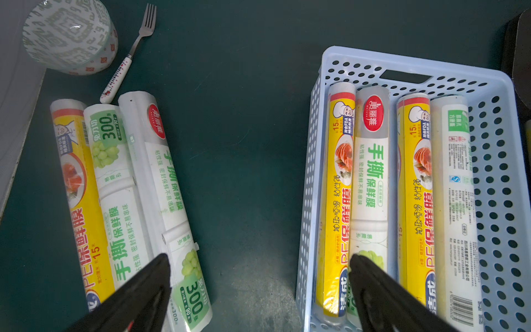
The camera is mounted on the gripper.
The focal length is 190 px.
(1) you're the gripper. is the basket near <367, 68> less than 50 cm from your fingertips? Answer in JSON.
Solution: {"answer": true}
